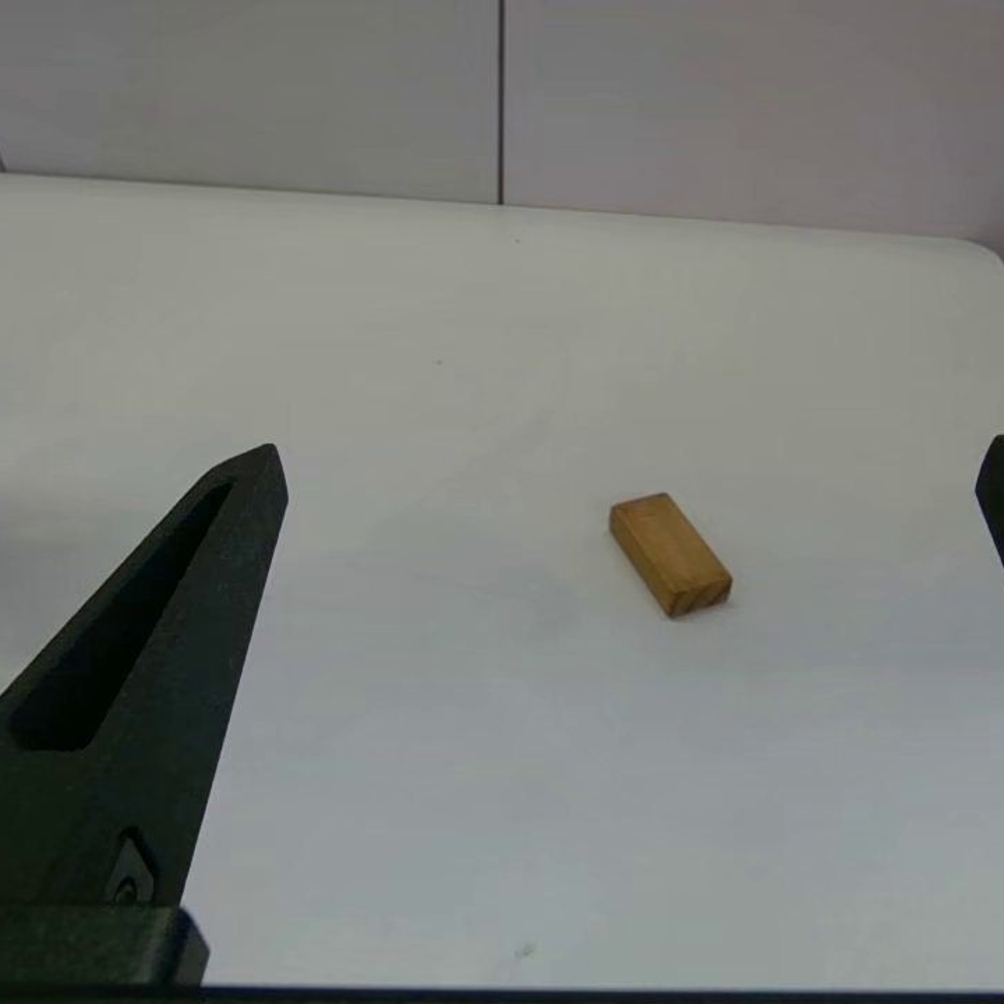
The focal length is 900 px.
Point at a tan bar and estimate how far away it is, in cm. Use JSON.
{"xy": [670, 554], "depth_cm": 36.9}
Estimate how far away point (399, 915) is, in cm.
26.4
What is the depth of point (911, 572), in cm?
38.7
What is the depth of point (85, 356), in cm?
49.7
